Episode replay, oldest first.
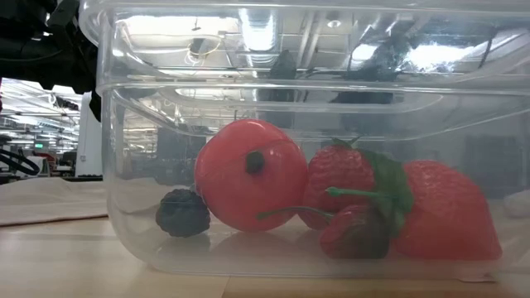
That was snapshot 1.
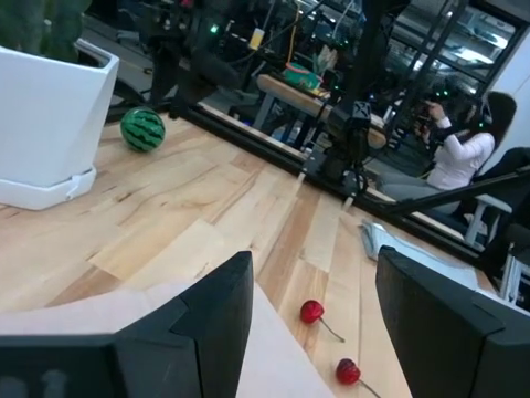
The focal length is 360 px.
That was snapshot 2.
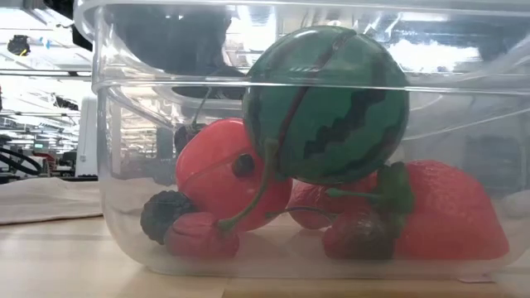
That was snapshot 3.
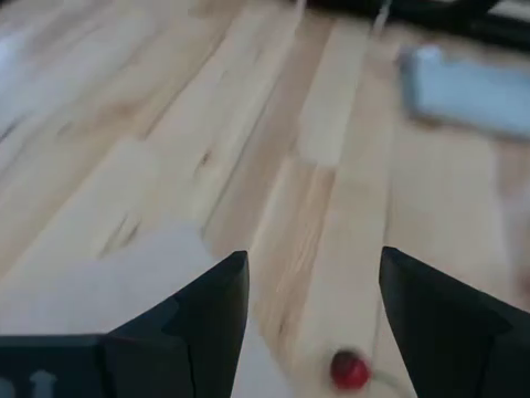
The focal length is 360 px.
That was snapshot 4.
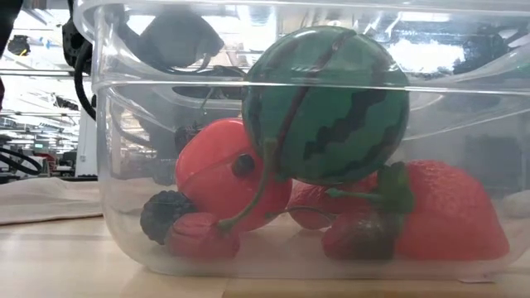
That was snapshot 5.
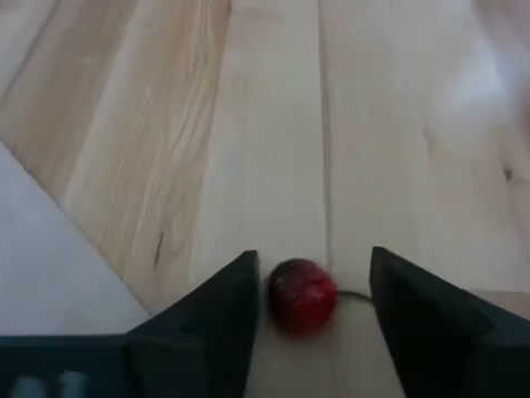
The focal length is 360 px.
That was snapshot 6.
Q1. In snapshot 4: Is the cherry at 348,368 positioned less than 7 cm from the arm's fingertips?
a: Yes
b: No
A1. b

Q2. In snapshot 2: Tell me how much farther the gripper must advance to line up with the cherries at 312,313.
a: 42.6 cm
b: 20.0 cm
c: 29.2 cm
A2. b

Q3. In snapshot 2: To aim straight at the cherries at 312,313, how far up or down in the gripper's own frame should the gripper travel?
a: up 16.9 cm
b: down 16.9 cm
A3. b

